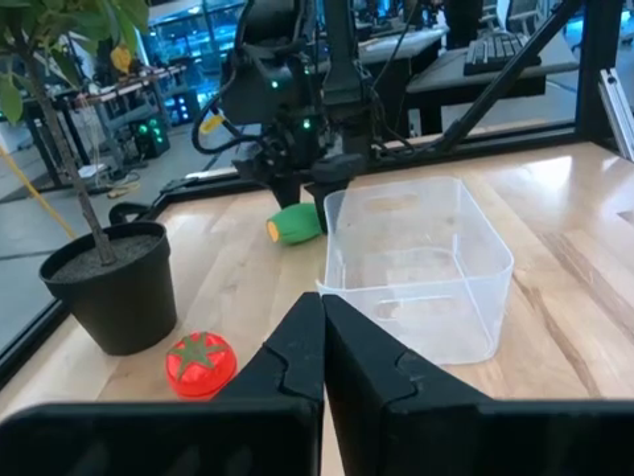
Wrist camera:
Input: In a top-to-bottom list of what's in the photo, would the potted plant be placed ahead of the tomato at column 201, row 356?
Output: Yes.
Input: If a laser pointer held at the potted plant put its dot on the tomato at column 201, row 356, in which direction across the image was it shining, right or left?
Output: Right.
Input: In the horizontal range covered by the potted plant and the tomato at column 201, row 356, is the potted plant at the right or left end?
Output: Left.
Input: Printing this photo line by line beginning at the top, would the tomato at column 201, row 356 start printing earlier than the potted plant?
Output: No.
